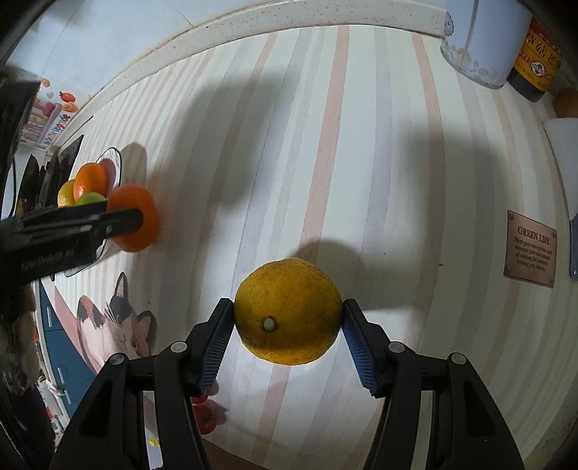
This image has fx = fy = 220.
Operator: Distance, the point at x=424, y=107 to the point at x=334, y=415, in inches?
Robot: Around 9.6 inches
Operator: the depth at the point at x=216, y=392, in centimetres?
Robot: Around 15.2 centimetres
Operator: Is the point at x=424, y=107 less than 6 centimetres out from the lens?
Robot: No
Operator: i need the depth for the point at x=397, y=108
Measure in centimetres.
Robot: Around 14.0 centimetres
